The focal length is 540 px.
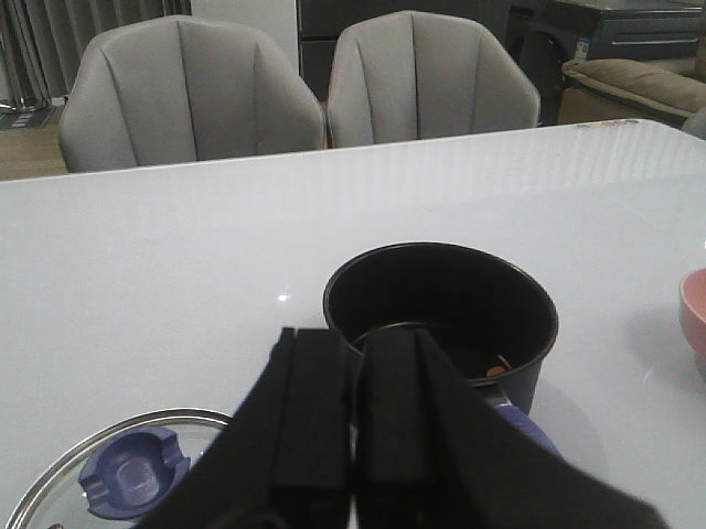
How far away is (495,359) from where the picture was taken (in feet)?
1.555

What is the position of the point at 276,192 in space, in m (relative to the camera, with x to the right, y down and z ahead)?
(-0.113, -0.073, 0.796)

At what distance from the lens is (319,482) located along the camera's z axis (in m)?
0.073

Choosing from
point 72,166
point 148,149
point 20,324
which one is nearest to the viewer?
point 20,324

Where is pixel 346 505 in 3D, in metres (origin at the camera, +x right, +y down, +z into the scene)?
(-0.001, 0.035, 0.074)

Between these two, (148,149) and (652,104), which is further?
(652,104)

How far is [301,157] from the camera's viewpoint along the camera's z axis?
914 millimetres

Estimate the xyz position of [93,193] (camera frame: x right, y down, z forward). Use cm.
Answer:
(-37.0, -7.0, 77.8)

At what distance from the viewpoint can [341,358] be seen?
10.2 centimetres

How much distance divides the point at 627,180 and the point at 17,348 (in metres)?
0.833

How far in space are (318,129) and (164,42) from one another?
1.079 ft

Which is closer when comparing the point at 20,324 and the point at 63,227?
the point at 20,324

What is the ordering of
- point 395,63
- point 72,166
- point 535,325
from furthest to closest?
point 395,63 → point 72,166 → point 535,325

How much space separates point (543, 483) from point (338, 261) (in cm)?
56.7

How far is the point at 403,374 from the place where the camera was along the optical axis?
0.331 feet

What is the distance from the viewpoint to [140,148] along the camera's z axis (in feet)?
3.337

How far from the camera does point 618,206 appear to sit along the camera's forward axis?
0.770 m

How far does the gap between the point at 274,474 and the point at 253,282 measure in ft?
1.728

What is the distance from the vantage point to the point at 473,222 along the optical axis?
28.53 inches

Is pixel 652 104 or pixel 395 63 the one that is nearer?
pixel 395 63

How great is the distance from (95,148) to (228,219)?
14.44 inches

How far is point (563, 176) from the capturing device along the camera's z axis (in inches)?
33.89

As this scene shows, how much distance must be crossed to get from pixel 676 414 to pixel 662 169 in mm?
579
